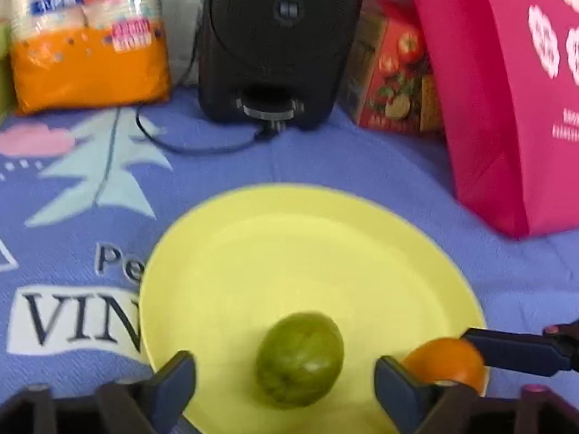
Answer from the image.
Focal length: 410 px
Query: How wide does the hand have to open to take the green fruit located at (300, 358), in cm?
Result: approx. 3.4 cm
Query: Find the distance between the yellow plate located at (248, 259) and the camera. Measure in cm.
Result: approx. 22.9 cm
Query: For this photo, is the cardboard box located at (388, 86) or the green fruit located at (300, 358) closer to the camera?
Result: the green fruit
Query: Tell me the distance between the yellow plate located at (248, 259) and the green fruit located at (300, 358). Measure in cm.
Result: approx. 9.2 cm
